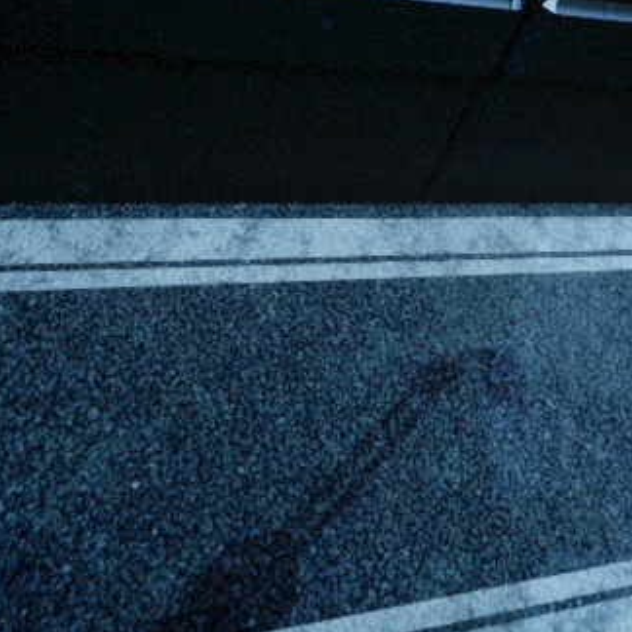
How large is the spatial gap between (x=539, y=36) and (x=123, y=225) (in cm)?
419

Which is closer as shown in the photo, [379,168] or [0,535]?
[0,535]

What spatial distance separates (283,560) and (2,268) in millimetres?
3463

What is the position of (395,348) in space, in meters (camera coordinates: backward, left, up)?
(-6.13, -0.79, -0.28)

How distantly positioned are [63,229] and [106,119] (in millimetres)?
1455

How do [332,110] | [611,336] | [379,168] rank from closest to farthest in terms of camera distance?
[332,110] < [379,168] < [611,336]

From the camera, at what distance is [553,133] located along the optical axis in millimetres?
5598

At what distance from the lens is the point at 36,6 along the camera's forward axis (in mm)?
3756

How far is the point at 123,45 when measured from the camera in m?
4.07

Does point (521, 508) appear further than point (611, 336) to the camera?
No

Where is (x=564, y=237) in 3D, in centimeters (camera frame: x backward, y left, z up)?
(-684, -288, 90)

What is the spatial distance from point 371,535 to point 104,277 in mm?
3246

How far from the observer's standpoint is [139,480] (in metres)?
5.52

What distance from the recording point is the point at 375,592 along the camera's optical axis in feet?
17.7

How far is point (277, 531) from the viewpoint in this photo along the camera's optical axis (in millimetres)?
5492

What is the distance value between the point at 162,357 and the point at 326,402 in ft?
4.85

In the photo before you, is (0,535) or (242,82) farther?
(0,535)

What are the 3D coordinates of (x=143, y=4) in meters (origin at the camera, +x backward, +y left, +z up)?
(-3.75, 1.05, 1.91)

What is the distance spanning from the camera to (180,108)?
16.4 ft

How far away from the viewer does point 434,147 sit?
18.7 ft

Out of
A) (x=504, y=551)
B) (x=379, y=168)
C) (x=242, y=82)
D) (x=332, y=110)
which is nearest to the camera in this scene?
(x=242, y=82)

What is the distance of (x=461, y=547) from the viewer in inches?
220

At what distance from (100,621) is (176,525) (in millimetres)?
726
